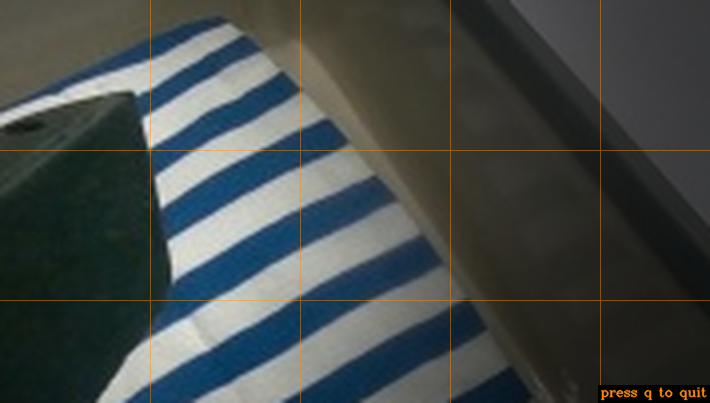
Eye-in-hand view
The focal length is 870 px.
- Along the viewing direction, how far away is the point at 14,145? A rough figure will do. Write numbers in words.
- Eight centimetres.
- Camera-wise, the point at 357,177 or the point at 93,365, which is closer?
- The point at 93,365.
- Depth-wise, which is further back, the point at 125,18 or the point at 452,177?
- The point at 125,18.
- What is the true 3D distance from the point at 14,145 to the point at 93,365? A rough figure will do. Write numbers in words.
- Two centimetres.
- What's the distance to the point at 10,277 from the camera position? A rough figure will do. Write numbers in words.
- Seven centimetres.
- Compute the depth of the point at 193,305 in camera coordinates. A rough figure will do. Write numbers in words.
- Twenty centimetres.
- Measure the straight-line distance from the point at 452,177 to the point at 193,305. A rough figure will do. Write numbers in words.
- Seven centimetres.
